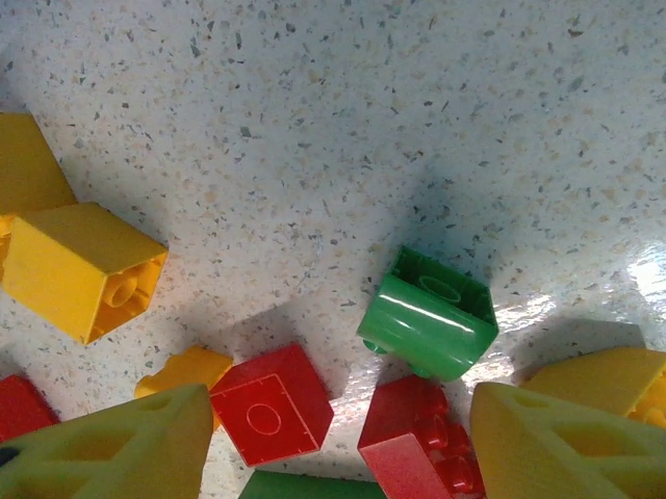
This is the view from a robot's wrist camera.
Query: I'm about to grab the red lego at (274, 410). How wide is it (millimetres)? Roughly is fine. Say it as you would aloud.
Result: thirty-seven millimetres
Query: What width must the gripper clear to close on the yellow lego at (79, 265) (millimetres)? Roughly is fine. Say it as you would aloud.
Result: fifty-three millimetres
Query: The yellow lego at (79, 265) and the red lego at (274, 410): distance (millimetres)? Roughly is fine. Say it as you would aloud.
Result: seventy-nine millimetres
